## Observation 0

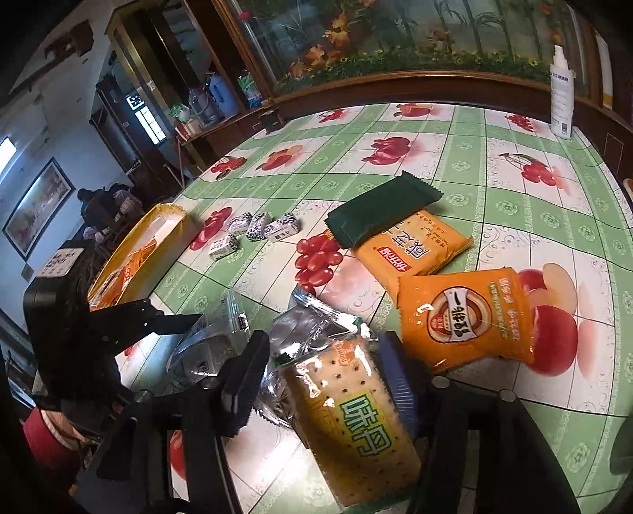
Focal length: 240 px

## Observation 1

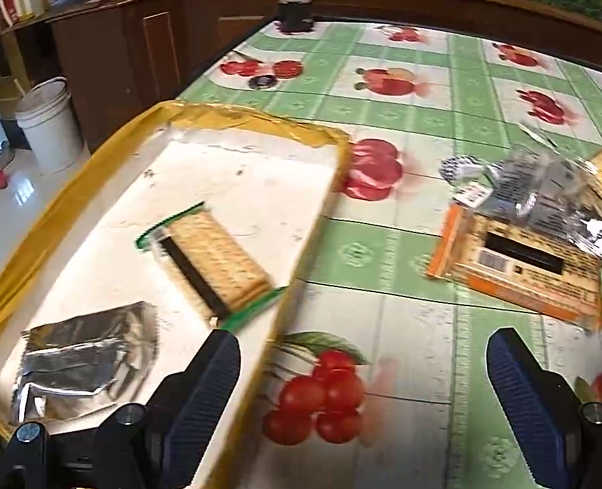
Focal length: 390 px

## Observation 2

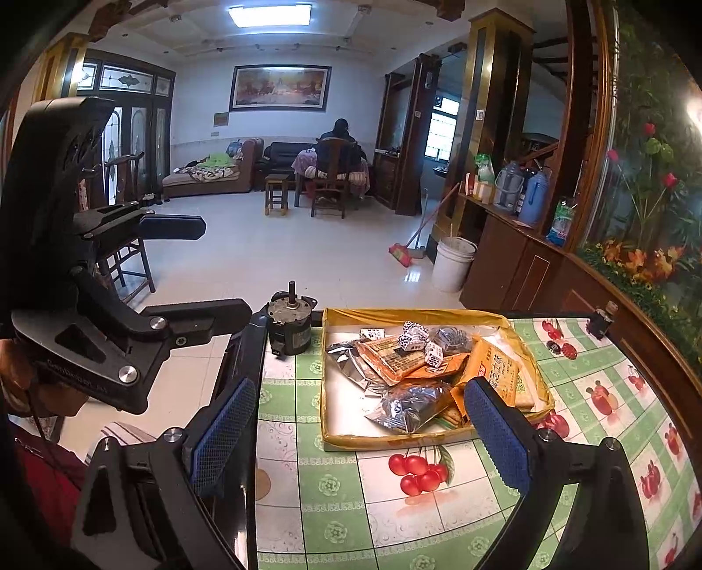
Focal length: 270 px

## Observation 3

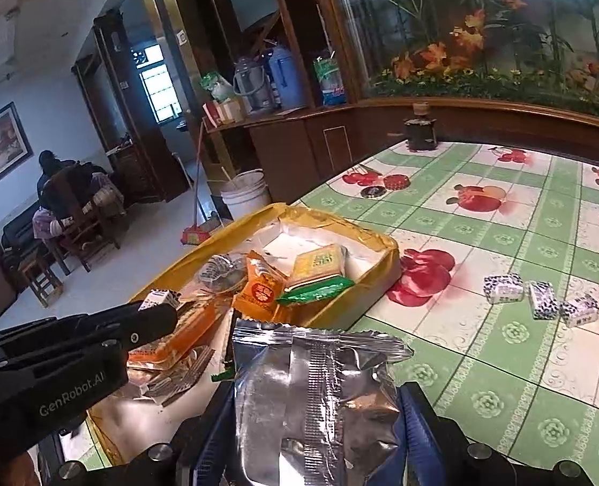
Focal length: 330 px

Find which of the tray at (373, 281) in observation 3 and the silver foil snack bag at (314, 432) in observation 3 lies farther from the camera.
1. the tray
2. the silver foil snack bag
1.
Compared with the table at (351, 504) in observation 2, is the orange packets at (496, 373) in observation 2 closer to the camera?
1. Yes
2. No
2.
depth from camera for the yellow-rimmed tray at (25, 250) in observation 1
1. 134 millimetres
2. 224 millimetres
2.
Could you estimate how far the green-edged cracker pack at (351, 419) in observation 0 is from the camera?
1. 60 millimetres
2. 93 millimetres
2.
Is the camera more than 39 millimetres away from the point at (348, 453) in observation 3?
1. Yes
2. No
1.
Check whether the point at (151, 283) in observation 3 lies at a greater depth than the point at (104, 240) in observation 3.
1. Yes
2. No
2.
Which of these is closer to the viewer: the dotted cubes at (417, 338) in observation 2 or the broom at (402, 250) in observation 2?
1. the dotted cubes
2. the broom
1.
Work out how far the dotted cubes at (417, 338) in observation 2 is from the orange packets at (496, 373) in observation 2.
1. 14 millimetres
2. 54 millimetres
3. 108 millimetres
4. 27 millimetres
3.
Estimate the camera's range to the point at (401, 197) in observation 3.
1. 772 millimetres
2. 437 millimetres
2.
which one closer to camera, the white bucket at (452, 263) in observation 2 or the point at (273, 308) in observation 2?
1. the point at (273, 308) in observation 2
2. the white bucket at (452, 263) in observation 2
1.
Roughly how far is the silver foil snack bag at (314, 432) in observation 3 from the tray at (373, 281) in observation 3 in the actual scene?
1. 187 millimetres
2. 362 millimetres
1.
